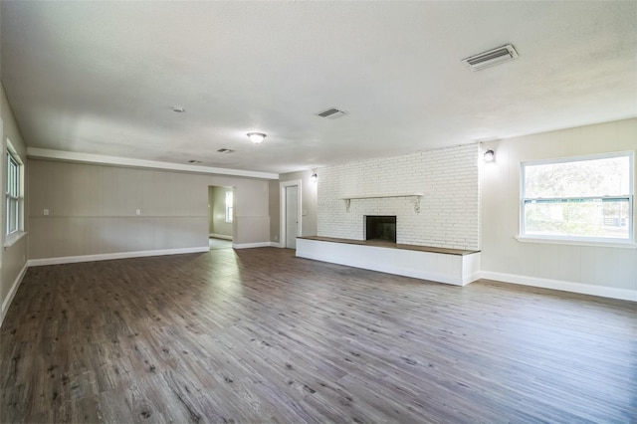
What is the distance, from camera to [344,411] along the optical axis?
5.79ft

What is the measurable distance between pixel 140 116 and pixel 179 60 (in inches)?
73.0

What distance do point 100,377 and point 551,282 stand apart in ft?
18.6

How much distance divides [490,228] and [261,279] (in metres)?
4.06

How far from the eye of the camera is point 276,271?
5.96 meters

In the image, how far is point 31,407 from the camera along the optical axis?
178 cm

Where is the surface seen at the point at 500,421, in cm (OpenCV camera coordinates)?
(101, 117, 168)

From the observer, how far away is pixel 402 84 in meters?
2.91

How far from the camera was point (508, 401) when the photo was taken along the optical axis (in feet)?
6.10

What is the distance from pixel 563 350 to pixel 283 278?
12.7ft

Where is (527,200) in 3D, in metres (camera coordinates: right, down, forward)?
(3.36, -0.18, 4.87)

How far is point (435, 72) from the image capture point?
2660mm

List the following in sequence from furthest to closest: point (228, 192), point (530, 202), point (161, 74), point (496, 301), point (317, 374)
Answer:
point (228, 192) > point (530, 202) > point (496, 301) > point (161, 74) > point (317, 374)

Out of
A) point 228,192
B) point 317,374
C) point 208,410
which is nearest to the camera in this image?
point 208,410

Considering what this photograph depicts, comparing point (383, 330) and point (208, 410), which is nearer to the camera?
point (208, 410)

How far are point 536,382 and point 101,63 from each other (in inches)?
162

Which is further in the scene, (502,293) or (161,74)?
(502,293)

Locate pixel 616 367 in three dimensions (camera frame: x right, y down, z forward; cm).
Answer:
(225, 118, 228)

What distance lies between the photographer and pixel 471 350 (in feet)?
8.35

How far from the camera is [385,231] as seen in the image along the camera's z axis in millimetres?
6902

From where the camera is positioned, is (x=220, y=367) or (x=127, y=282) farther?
(x=127, y=282)

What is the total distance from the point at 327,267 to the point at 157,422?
485cm

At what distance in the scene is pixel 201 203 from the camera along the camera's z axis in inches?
350
